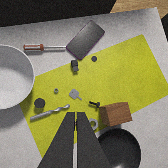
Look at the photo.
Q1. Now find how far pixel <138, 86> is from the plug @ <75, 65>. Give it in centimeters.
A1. ~23.5 centimeters

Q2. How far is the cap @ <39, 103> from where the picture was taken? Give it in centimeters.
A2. ~37.1 centimeters

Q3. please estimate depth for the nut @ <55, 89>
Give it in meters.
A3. ~0.400 meters

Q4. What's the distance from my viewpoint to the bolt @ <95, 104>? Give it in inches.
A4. ~16.1 inches

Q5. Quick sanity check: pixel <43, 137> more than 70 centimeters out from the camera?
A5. No

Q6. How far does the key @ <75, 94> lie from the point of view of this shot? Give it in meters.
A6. ~0.413 meters

